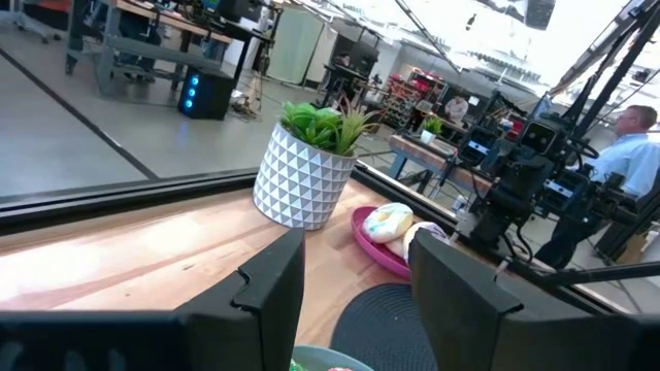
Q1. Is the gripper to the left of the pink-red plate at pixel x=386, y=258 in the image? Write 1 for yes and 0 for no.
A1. 1

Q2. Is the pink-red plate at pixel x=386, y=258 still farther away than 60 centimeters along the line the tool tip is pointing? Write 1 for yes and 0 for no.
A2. 0

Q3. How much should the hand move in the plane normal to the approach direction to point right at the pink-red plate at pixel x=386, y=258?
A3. right: 6.8 centimeters, then down: 21.1 centimeters

